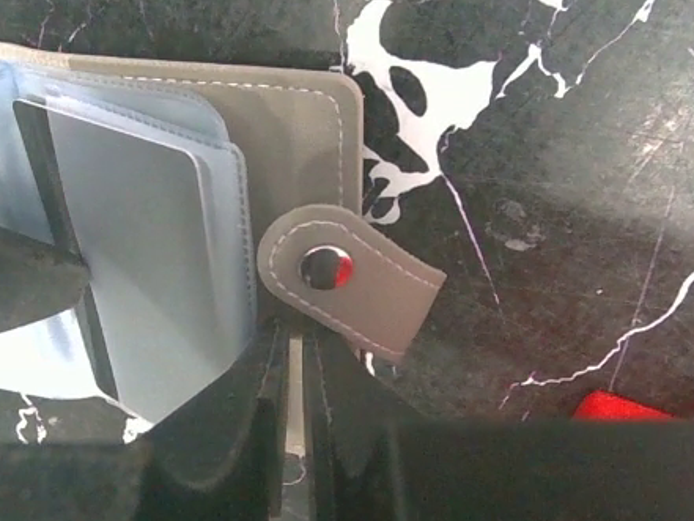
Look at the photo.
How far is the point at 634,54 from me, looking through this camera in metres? 0.110 meters
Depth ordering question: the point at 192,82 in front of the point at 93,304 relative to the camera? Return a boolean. true
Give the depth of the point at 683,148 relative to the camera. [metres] 0.117 meters
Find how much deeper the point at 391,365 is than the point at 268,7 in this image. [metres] 0.042 meters
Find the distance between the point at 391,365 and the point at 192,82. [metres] 0.078 meters
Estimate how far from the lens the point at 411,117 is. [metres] 0.125 meters
